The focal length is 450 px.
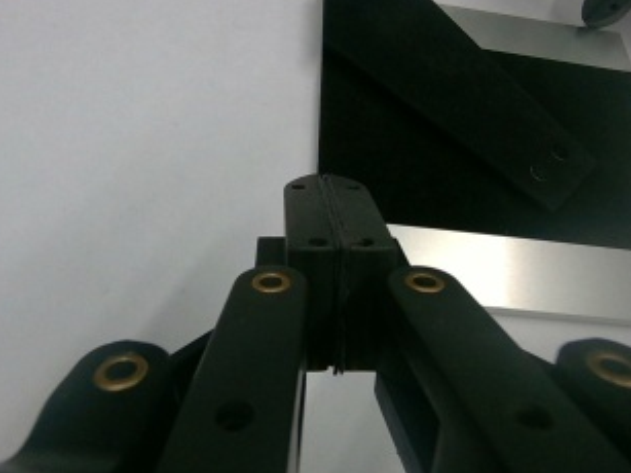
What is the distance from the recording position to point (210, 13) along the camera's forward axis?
0.21 metres

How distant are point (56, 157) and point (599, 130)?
240 mm

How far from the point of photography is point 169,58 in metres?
0.19

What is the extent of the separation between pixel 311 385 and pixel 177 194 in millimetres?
84

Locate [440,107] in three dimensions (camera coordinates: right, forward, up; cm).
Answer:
(5.6, 20.1, 5.7)

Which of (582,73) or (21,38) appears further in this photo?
(582,73)

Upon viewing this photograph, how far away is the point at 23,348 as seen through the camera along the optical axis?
0.435ft

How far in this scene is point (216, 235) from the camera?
0.16 meters

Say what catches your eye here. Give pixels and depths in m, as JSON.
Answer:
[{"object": "plate", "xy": [514, 161], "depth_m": 0.195}]

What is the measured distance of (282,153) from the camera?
181 millimetres

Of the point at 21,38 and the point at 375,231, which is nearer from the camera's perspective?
the point at 375,231

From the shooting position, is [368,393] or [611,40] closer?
[368,393]

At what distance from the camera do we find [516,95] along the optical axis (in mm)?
212

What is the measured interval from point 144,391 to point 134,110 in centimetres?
14.9

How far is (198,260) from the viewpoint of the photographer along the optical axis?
0.15 m

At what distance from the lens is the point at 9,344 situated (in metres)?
0.13

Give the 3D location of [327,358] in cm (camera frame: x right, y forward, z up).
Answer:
(0.2, 9.0, -2.5)

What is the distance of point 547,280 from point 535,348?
0.092 ft
